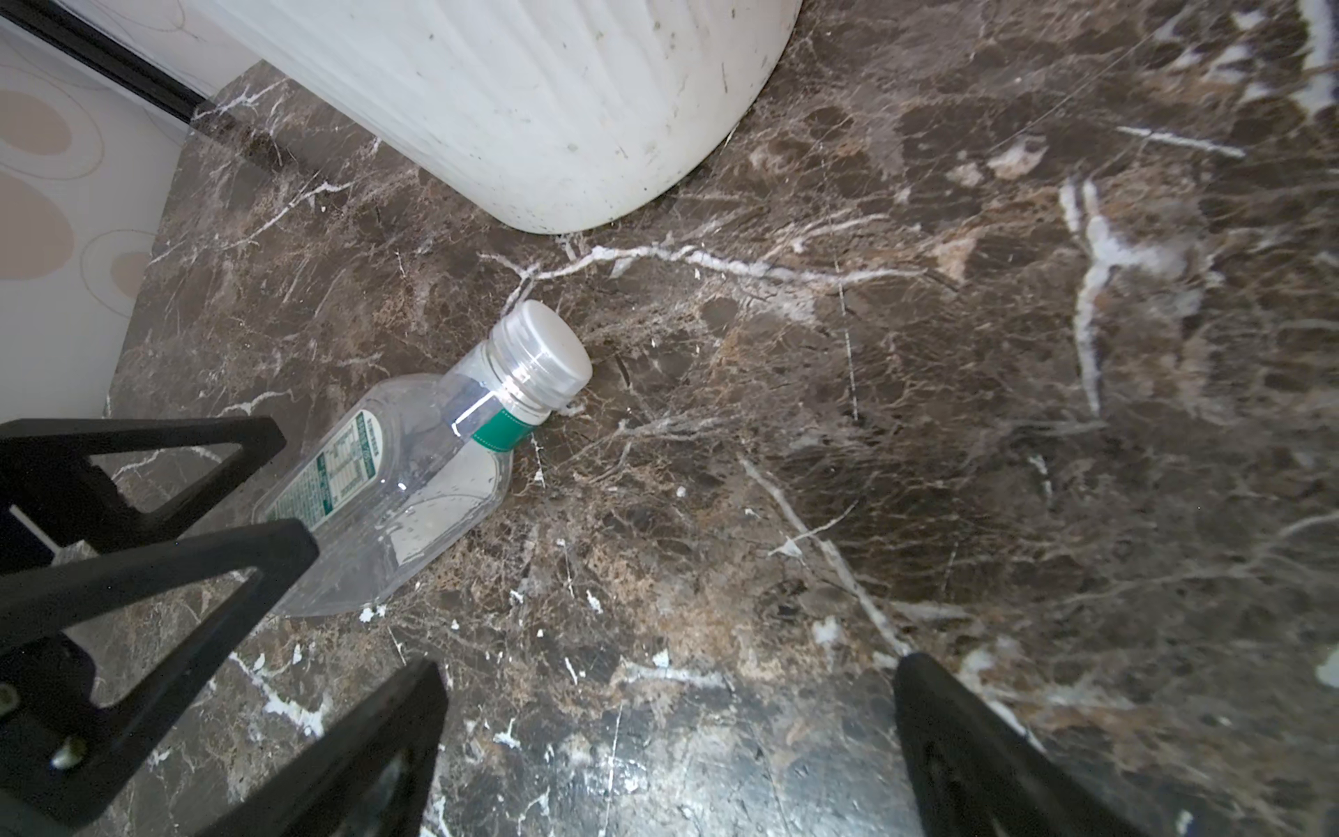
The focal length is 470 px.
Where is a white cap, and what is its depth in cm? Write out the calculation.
Pixel: (546, 361)
Endpoints: (503, 318), (578, 391)
Apparent size = sqrt((578 - 503)^2 + (391 - 318)^2) = 105 px
Actual size: about 3.9 cm
Distance = focal length * actual size / apparent size = 470 * 3.9 / 105 = 17.5 cm
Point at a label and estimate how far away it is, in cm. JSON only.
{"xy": [337, 475], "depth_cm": 18.8}
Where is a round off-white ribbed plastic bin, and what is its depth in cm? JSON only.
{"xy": [560, 106], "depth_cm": 16.6}
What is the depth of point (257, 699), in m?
0.277
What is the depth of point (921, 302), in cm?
16.1
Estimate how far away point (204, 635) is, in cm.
13.6
